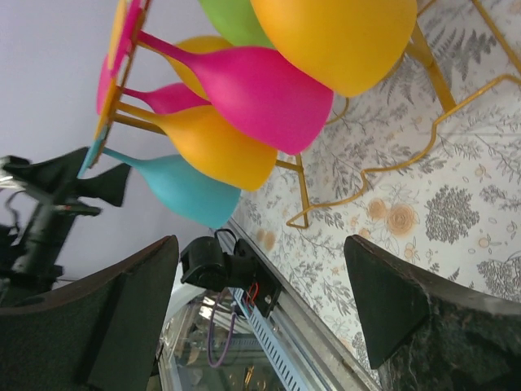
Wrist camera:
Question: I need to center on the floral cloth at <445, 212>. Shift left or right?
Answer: right

